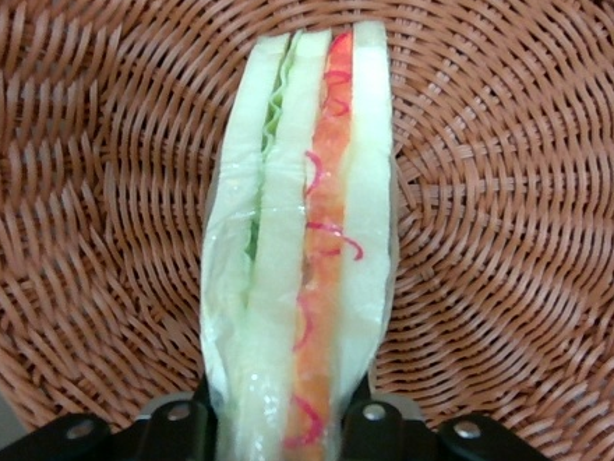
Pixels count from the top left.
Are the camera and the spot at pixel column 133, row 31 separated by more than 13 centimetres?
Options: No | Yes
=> Yes
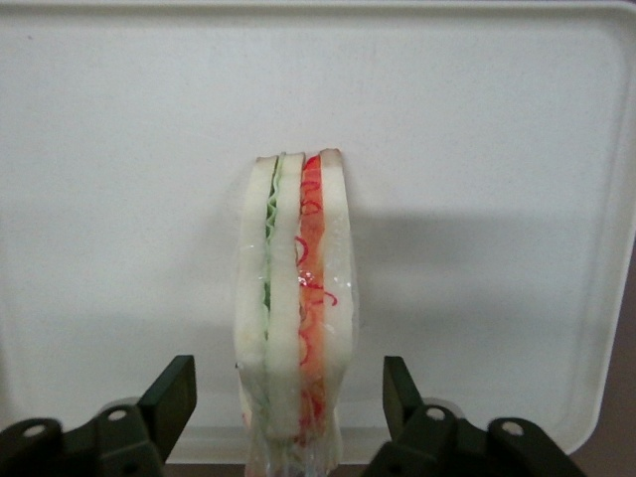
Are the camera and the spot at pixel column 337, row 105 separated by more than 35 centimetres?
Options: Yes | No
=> No
